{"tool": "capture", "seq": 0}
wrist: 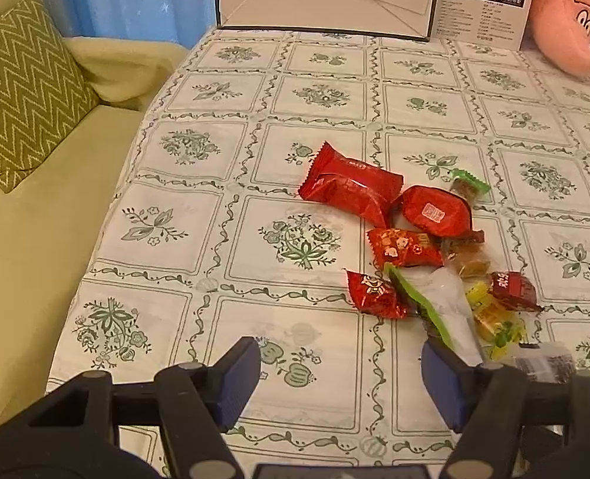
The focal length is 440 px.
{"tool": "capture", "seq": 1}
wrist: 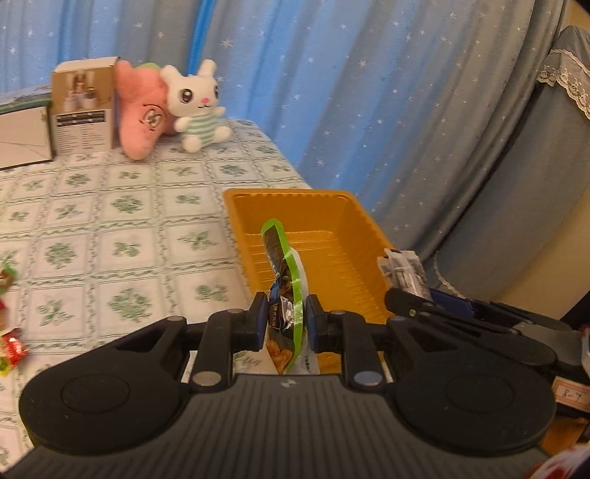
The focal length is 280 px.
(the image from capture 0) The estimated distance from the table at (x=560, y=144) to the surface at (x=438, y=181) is 15 cm.
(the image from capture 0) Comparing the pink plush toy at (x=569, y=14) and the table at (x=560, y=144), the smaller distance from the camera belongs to the table.
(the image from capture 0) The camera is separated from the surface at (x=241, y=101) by 40 cm.
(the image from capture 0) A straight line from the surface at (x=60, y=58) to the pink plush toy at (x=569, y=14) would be 108 cm long.
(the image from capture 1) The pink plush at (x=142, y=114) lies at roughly 46 cm from the camera.
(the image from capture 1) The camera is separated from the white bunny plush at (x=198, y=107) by 48 cm.
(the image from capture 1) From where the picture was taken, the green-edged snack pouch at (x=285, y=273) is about 14 cm away.
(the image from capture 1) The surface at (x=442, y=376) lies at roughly 5 cm from the camera.
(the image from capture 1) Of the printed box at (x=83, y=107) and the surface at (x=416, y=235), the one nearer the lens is the printed box at (x=83, y=107).
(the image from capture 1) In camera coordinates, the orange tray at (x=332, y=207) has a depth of 44 cm.
